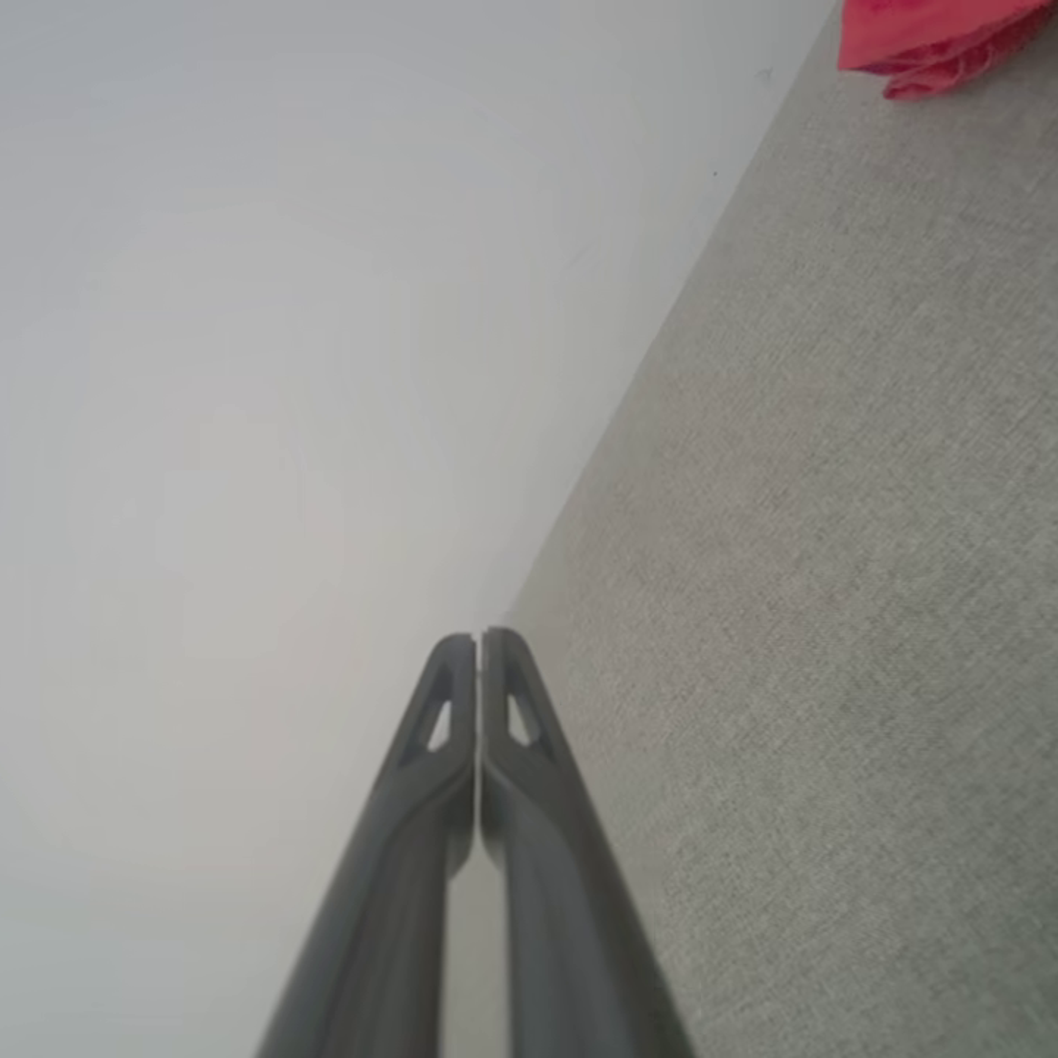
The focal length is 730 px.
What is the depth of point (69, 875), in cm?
70.2
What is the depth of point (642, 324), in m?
0.57
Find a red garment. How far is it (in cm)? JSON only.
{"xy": [926, 41], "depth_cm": 18.6}
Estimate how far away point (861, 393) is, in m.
0.22
